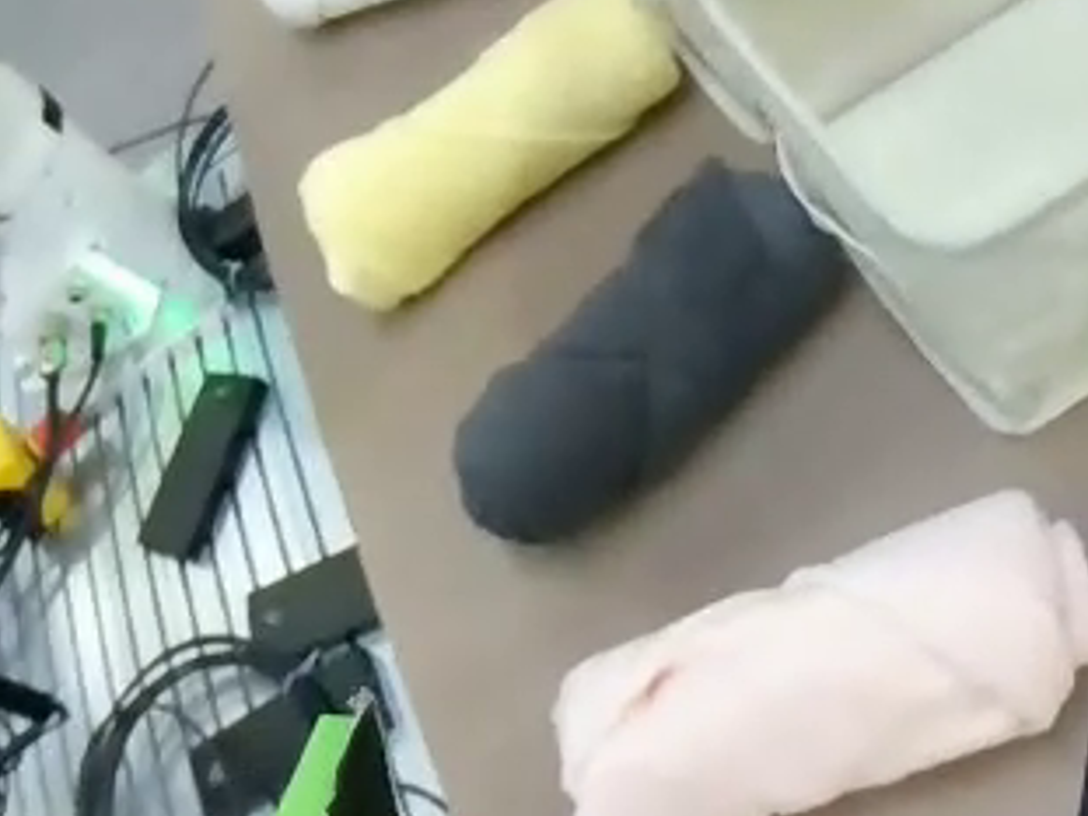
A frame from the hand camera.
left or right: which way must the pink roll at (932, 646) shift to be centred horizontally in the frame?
left
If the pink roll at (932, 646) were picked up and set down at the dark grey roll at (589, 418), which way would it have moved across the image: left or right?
left
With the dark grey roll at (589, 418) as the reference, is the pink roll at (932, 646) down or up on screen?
down
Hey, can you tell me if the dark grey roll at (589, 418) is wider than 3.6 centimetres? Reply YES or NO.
YES
